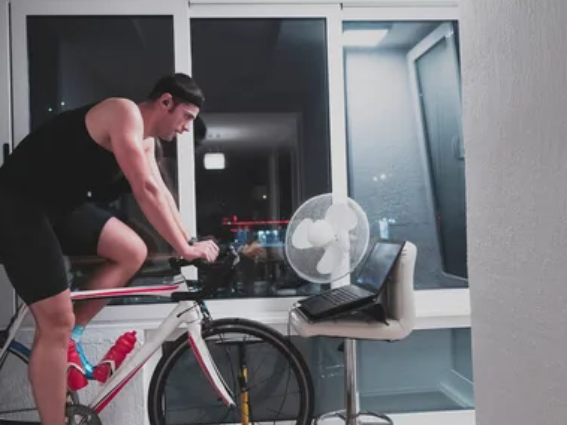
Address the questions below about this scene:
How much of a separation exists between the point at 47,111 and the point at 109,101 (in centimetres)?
61

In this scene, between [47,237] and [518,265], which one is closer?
[518,265]

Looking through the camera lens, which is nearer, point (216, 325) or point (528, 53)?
point (528, 53)

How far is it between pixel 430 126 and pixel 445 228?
493 mm

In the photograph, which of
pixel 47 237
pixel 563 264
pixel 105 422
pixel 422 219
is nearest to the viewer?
pixel 563 264

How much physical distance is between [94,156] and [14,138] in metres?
0.58

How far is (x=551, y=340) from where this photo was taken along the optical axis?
117cm

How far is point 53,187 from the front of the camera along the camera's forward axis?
76.9 inches

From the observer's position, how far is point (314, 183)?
2543 millimetres

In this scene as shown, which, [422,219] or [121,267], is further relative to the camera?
[422,219]

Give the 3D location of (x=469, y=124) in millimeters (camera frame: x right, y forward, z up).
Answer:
(498, 1510, 235)

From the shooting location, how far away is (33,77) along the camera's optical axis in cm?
236

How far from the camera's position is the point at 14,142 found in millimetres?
2314

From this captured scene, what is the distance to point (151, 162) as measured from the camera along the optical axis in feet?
7.17

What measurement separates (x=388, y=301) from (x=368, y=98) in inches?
42.1

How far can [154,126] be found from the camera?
2.11 m

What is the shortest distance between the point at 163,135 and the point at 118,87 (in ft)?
1.59

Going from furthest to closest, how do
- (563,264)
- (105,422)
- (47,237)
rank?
(105,422) > (47,237) > (563,264)

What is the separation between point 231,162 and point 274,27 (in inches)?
25.6

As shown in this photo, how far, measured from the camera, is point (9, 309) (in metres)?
2.31

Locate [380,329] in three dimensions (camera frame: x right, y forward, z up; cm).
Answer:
(33, 192, -40)

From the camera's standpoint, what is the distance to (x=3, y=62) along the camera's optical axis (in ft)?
7.54

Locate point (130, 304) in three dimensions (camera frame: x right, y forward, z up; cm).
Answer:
(-66, 237, -40)
